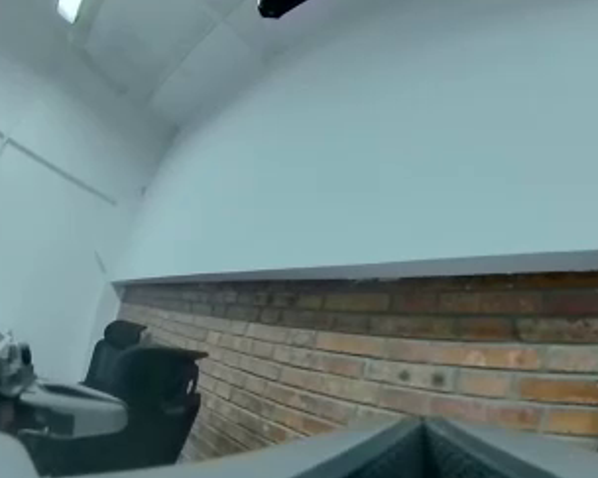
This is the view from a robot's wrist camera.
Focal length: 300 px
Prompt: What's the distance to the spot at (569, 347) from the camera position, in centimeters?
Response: 36.4 cm

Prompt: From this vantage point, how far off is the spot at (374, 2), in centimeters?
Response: 153.3 cm

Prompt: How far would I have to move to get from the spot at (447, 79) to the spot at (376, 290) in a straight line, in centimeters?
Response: 65.9 cm

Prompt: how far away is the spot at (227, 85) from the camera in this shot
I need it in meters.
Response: 2.753 m

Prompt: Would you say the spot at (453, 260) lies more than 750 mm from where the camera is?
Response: no

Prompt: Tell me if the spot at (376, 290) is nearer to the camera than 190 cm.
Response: yes

